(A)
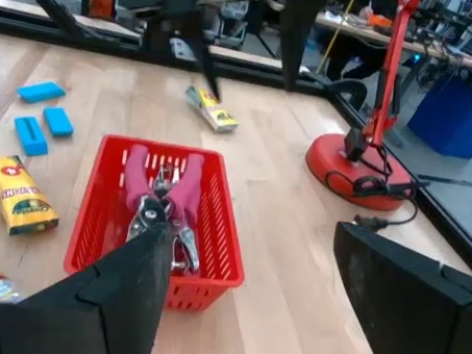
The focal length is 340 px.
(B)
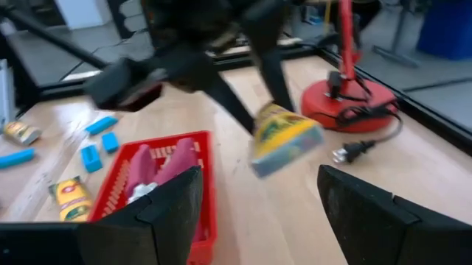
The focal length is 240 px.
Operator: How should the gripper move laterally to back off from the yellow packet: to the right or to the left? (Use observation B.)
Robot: Right.
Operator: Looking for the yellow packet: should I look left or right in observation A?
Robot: Left.
